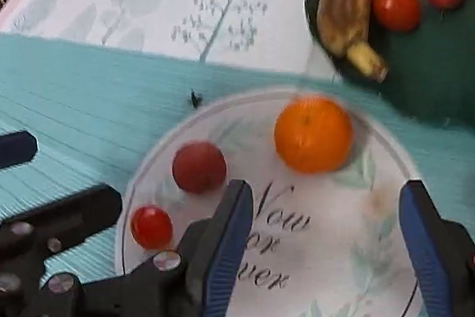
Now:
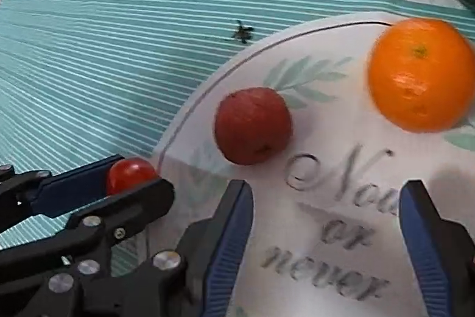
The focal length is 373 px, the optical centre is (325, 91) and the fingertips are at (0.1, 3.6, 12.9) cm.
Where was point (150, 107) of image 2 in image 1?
[122, 151]
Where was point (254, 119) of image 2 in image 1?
[200, 163]
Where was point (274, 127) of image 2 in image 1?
[214, 169]
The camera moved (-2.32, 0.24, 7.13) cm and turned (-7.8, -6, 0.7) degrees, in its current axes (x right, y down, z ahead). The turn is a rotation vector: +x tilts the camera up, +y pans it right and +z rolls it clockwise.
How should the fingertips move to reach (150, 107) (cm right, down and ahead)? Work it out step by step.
Match in image 1: (122, 151)
Lens distortion: too large to triangulate
Depth ≈ 19.4 cm
Right of the camera ≈ -9.9 cm
Down from the camera ≈ 0.9 cm
Offset = (right, down, depth) − fingertips = (-9.9, 0.9, 19.4) − (0.1, 3.6, 12.9) = (-10.0, -2.7, 6.5) cm
Between the fingers? no
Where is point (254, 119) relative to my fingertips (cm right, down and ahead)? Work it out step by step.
Match in image 1: (200, 163)
Lens distortion: too large to triangulate
Depth ≈ 14.3 cm
Right of the camera = (x − centre x) × depth ÷ focal length = (254 − 325) × 14.3 ÷ 373 = -2.7 cm
Down from the camera = (y − centre y) × depth ÷ focal length = (119 − 91) × 14.3 ÷ 373 = 1.1 cm
Offset = (right, down, depth) − fingertips = (-2.7, 1.1, 14.3) − (0.1, 3.6, 12.9) = (-2.8, -2.5, 1.4) cm
Between the fingers? no
